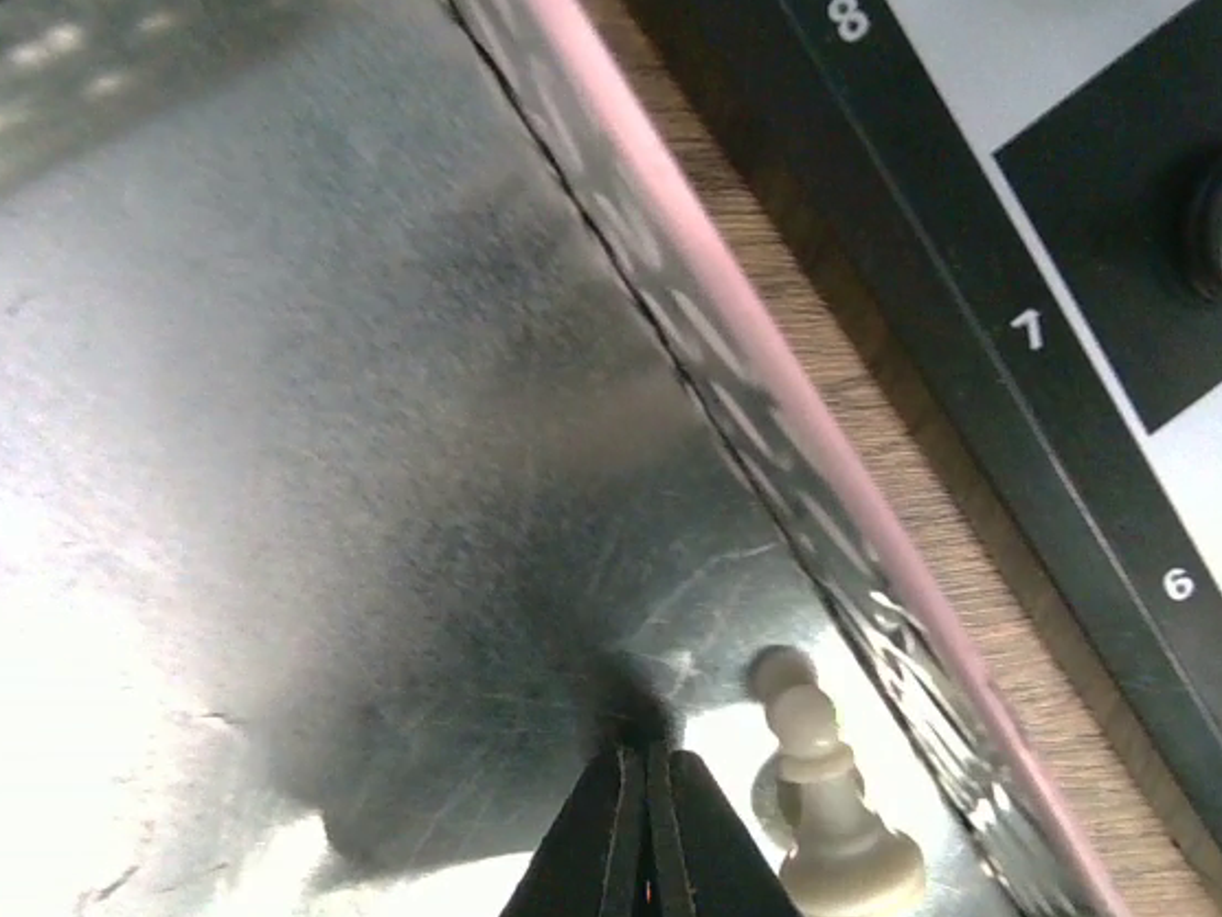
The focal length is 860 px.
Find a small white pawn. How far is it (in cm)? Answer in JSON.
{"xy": [850, 872], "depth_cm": 9.4}
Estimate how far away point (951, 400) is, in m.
0.081
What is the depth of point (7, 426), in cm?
8.2
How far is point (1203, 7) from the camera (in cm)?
7.3
